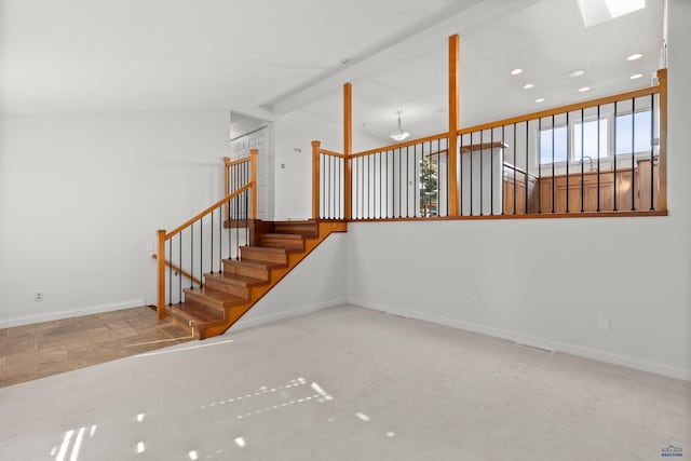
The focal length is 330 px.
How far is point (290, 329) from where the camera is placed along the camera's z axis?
3613 millimetres

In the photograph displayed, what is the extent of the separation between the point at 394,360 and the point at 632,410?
152 cm

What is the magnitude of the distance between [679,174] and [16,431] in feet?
14.8

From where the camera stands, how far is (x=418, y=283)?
4004 millimetres

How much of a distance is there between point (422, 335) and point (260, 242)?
9.23 feet

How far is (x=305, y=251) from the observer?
14.1ft

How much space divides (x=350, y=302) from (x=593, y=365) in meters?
2.89

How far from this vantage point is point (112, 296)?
14.9 feet

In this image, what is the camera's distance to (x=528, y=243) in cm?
313

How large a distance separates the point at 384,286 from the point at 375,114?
160 inches

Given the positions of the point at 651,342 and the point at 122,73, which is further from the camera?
the point at 122,73

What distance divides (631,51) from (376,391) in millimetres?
5362

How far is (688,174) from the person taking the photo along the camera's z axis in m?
2.36

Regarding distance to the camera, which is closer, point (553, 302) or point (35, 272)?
point (553, 302)

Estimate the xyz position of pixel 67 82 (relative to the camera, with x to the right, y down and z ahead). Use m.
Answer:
(-2.76, -1.47, 3.31)

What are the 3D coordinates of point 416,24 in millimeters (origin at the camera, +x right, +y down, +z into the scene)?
(825, -2406, 3879)

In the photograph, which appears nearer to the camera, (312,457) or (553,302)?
(312,457)

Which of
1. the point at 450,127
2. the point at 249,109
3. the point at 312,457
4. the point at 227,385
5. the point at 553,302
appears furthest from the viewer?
the point at 249,109

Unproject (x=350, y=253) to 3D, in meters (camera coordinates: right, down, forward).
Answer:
(0.07, 0.33, 4.84)

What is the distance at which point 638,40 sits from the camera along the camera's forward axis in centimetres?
409

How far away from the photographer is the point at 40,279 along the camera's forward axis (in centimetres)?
402

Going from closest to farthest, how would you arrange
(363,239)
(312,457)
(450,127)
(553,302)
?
1. (312,457)
2. (553,302)
3. (450,127)
4. (363,239)

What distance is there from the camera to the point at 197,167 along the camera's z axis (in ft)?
17.4
